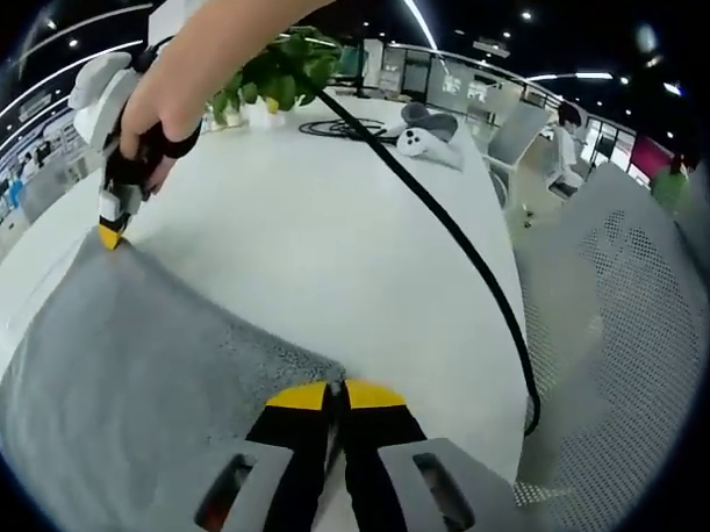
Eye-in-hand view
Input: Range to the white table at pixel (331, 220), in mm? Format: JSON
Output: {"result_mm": 247}
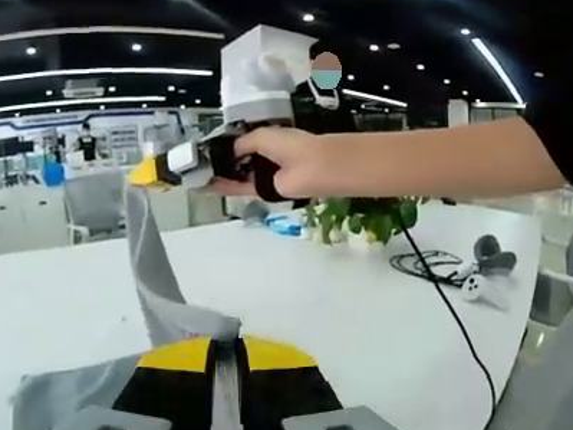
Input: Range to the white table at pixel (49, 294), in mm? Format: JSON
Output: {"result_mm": 566}
